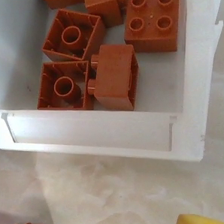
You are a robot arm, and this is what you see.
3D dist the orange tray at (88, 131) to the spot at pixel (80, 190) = 0.054 m
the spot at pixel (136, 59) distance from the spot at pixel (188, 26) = 0.066 m
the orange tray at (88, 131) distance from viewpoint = 0.157 m
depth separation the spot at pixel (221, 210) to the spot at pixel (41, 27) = 0.043 m
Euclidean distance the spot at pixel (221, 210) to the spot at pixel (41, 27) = 0.168 m
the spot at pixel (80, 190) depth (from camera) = 0.191 m
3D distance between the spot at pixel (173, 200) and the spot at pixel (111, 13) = 0.123 m
